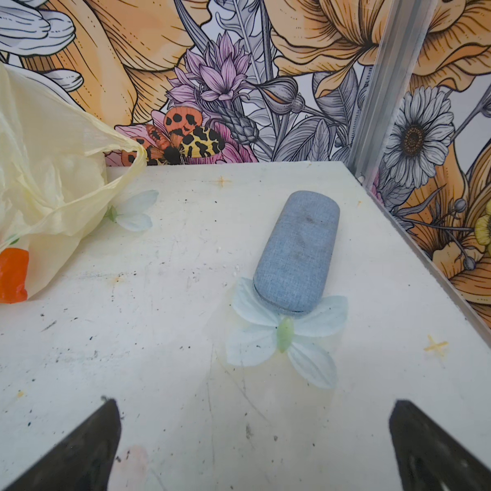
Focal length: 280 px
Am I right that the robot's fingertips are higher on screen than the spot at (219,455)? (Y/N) Y
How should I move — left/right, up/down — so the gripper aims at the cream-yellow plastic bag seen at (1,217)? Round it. 19cm to the left, 2cm up
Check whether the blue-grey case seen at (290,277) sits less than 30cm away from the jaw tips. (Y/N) Y
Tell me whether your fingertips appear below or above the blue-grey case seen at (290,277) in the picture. below
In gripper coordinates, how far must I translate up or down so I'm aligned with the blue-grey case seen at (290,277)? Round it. 3cm down
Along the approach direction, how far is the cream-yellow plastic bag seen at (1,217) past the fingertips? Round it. approximately 14cm
